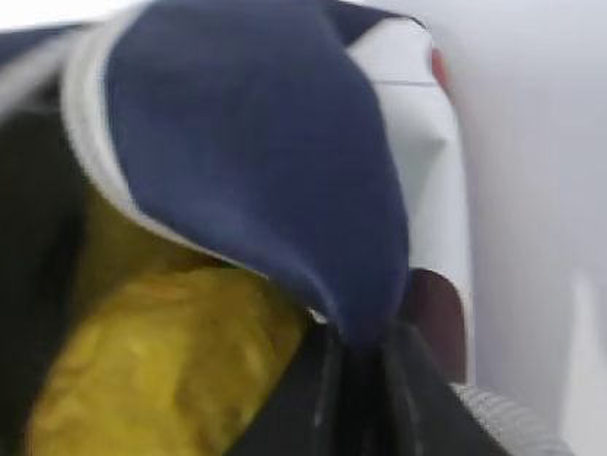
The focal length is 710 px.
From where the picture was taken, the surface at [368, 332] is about 11 cm away.
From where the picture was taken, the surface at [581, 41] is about 23 cm away.
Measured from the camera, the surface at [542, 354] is 24 cm away.
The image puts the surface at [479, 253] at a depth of 25 cm.
